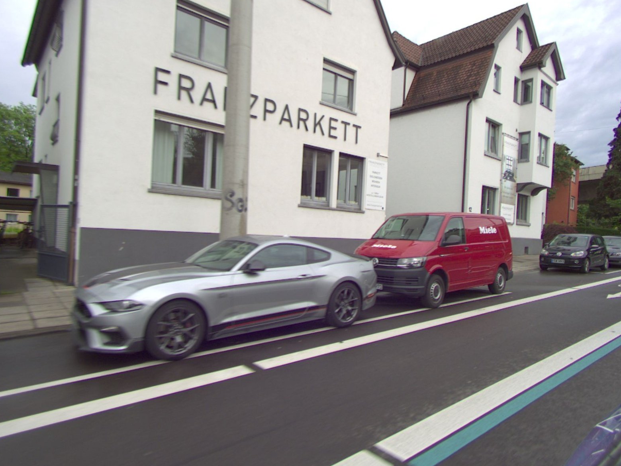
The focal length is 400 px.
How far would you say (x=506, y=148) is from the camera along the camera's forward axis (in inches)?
813

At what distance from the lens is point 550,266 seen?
16833 mm

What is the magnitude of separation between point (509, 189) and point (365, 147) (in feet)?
36.3

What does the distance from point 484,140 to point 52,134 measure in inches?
705

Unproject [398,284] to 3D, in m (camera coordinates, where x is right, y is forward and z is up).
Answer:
(1.69, 7.69, -0.94)

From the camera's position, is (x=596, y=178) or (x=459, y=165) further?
(x=596, y=178)

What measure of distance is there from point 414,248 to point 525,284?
19.0 feet

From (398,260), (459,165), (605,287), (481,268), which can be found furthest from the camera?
(459,165)

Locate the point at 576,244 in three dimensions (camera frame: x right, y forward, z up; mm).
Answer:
(10438, 16106, -420)

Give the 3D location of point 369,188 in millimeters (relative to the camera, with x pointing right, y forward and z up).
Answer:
(2053, 14010, 1501)

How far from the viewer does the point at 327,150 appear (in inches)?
506

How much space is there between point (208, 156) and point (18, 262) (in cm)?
605

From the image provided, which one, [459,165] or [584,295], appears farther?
[459,165]

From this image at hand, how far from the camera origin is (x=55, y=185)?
1065 cm

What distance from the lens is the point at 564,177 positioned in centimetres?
3947

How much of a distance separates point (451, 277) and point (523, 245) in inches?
655

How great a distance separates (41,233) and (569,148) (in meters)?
53.6

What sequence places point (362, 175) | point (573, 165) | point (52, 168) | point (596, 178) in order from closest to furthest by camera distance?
point (52, 168) < point (362, 175) < point (573, 165) < point (596, 178)

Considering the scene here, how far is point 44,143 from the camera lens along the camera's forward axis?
13883 millimetres

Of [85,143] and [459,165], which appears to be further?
[459,165]

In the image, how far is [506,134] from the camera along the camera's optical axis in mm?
20648

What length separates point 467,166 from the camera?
18.7m

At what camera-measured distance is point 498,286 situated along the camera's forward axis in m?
9.82
